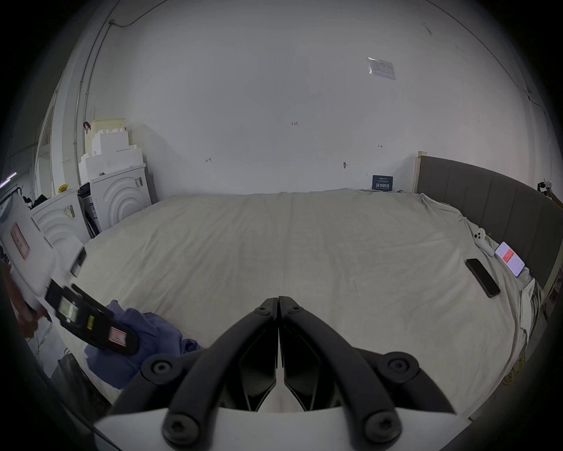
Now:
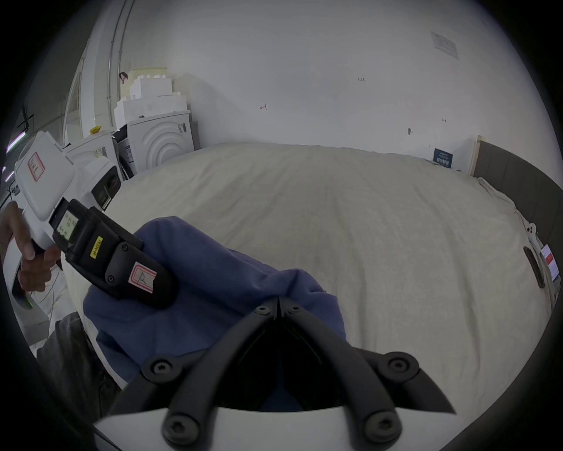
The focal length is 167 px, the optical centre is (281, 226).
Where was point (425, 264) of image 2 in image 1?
hidden
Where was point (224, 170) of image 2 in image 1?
[166, 237]
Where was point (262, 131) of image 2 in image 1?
[208, 183]
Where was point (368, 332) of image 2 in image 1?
hidden
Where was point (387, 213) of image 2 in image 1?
[275, 275]
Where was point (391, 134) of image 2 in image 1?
[327, 171]
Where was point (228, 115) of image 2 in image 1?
[179, 168]
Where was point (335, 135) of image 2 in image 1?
[273, 180]
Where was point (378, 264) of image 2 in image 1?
hidden
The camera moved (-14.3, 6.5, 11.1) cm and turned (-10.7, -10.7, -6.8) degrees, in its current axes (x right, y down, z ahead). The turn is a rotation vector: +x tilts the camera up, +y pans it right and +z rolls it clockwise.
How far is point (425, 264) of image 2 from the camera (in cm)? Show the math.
Same point in image 1: hidden, so can't triangulate
Estimated depth ~ 16.4 cm
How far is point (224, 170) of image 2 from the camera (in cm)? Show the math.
Same point in image 1: (166, 237)
Lens distortion: too large to triangulate
Estimated depth ~ 47.5 cm
